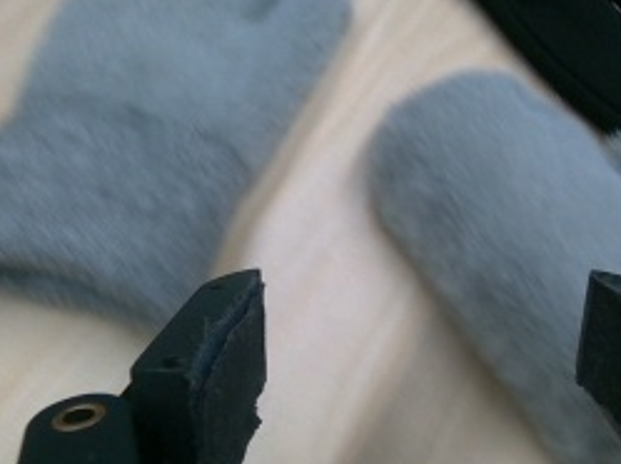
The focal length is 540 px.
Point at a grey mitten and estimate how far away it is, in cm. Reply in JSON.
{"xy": [78, 218], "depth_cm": 14.5}
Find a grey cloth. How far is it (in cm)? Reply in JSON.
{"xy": [517, 205], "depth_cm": 16.5}
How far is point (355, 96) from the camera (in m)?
0.224
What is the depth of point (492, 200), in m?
0.168
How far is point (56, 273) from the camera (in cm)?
14.4
